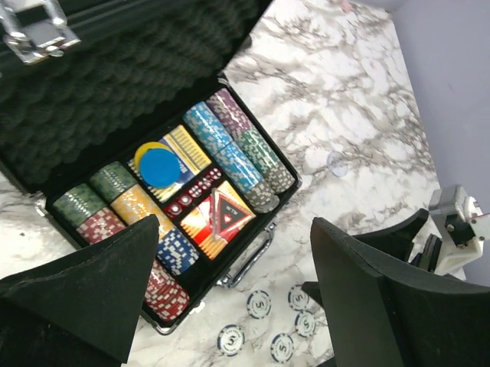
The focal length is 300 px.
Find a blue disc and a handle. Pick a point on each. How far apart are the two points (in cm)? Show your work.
Blue disc: pixel (158, 164), depth ~ 36.9 cm
Handle: pixel (227, 282), depth ~ 39.1 cm
Offset in the image plane ~ 17.4 cm
Depth offset = 39.1 - 36.9 = 2.2 cm
Distance = sqrt(offset in the image plane**2 + depth offset**2) = sqrt(17.4**2 + 2.2**2) = 17.5 cm
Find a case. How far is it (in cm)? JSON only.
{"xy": [102, 76], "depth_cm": 22.4}
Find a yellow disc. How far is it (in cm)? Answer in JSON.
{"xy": [154, 144], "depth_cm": 37.5}
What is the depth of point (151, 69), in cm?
27.5
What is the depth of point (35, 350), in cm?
6.6
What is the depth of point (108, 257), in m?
0.095
